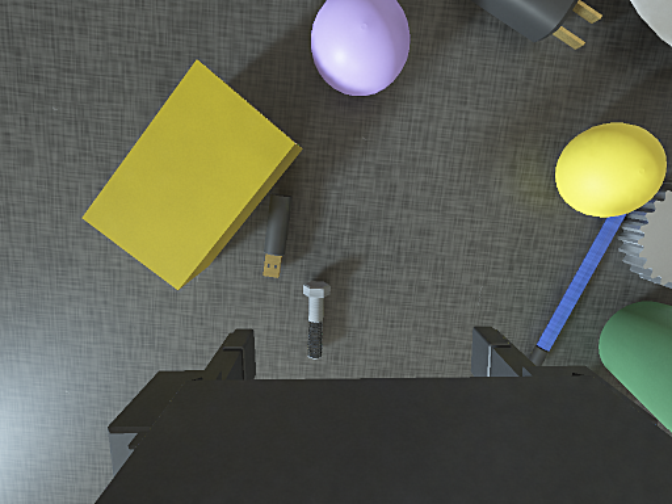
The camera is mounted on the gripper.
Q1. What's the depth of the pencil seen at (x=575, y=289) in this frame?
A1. ~22 centimeters

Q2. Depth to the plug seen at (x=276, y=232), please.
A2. ~20 centimeters

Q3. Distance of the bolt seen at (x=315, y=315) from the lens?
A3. ~21 centimeters

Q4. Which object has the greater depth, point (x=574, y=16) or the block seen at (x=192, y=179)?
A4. Point (x=574, y=16)

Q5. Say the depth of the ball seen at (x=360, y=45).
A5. ~16 centimeters

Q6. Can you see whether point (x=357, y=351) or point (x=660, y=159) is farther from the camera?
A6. Point (x=357, y=351)

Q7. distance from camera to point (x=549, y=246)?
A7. ~22 centimeters

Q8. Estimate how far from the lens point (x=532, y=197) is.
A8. ~21 centimeters

